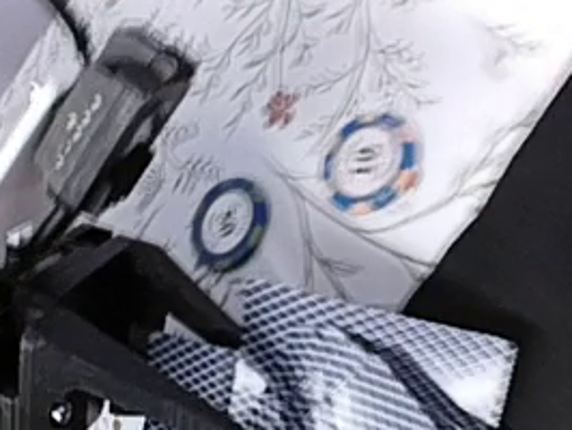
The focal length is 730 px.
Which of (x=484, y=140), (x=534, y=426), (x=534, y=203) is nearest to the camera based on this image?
(x=534, y=426)

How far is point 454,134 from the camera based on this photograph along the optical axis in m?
0.250

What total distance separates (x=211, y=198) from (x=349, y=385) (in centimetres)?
12.6

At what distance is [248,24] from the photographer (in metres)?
0.339

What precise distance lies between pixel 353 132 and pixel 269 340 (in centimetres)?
9.3

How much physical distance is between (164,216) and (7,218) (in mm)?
120

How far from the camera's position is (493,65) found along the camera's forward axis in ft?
0.820

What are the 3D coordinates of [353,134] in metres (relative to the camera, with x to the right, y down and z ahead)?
(0.025, -0.031, 0.277)

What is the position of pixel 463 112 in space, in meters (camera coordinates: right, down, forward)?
(0.062, -0.037, 0.251)

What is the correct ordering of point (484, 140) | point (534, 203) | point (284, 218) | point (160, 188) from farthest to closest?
point (160, 188), point (284, 218), point (484, 140), point (534, 203)

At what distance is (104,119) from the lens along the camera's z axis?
0.644 ft

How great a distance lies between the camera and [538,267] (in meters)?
0.214

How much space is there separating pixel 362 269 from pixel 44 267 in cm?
10.9

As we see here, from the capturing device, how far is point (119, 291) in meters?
0.246

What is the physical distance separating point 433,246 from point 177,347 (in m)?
0.091

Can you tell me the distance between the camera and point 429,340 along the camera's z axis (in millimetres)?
207

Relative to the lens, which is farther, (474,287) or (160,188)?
(160,188)

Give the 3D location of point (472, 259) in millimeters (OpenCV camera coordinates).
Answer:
(59, 14, 229)

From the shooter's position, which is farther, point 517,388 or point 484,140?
point 484,140

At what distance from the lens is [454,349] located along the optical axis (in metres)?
0.204

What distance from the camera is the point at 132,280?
9.84 inches

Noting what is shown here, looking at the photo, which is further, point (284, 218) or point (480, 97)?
point (284, 218)

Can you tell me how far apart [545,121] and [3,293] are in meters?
0.179
